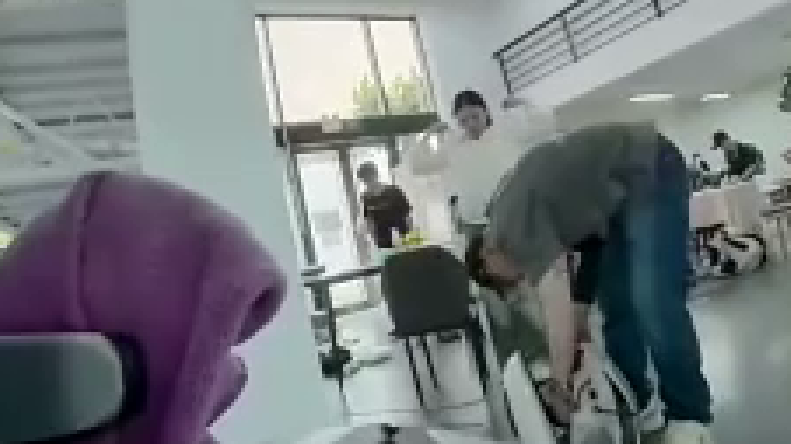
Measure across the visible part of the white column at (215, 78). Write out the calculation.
True size ≈ 25.6 cm
Opposite edges: (134, 93), (261, 71)
Size in the image = √((261 − 134)² + (93 − 71)²) = 129 px
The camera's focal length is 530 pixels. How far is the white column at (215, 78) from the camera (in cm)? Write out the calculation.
Depth = focal length × true size ÷ size in the image = 530 × 25.6 ÷ 129 = 105.2 cm
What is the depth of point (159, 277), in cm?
14.2
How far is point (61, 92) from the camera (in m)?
1.620
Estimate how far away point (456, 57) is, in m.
8.122
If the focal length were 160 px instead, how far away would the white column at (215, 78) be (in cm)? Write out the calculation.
Depth = focal length × true size ÷ size in the image = 160 × 25.6 ÷ 129 = 31.8 cm
